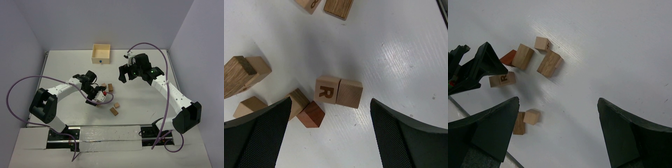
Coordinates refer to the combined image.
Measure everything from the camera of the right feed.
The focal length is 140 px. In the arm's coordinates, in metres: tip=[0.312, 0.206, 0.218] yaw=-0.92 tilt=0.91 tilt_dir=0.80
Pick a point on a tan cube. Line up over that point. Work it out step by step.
Tan cube: pixel (532, 116)
Going straight down, the gripper lands at: (576, 92)
Offset right in the image ≈ -0.109 m
Offset up in the image ≈ -0.060 m
Image right, in the arm's axes = (cos(yaw), sin(yaw)) = (cos(-0.92), sin(-0.92)) = (0.606, -0.796)
Image up, in the arm's axes = (-sin(yaw), cos(yaw)) = (0.796, 0.606)
Move = offset right · image right + offset up · image up = -0.109 · (0.606, -0.796) + (-0.060) · (0.796, 0.606) = (-0.114, 0.050) m
Target = tip + move = (0.312, 0.206) + (-0.114, 0.050) = (0.198, 0.256) m
Length of the move = √((-0.114)² + 0.050²) = 0.124 m
Lined up to begin with (within 0.02 m)? 0.124 ≥ 0.02, so no
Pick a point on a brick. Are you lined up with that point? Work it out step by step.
Brick: pixel (549, 64)
Going straight down, the gripper lands at: (576, 92)
Offset right in the image ≈ -0.059 m
Offset up in the image ≈ 0.066 m
Image right, in the arm's axes = (cos(yaw), sin(yaw)) = (cos(-0.92), sin(-0.92)) = (0.606, -0.796)
Image up, in the arm's axes = (-sin(yaw), cos(yaw)) = (0.796, 0.606)
Move = offset right · image right + offset up · image up = -0.059 · (0.606, -0.796) + 0.066 · (0.796, 0.606) = (0.017, 0.087) m
Target = tip + move = (0.312, 0.206) + (0.017, 0.087) = (0.329, 0.293) m
Length of the move = √(0.017² + 0.087²) = 0.089 m
Lined up (within 0.02 m)? 0.089 ≥ 0.02, so no
